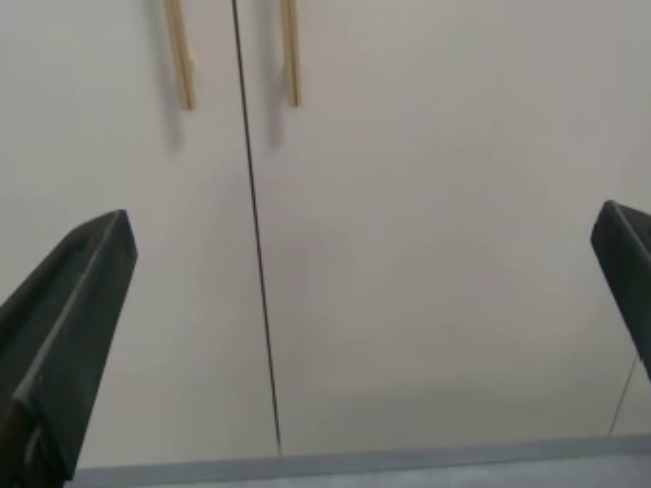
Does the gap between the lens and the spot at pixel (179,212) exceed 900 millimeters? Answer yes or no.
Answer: no
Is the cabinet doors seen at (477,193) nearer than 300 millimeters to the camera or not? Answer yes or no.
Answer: no
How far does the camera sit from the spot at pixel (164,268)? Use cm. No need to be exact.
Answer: 57 centimeters
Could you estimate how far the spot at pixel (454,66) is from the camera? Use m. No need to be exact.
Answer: 0.49 meters
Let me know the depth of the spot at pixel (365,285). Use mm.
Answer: 605 millimeters
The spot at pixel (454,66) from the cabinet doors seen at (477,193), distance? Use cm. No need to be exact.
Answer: 12 centimeters
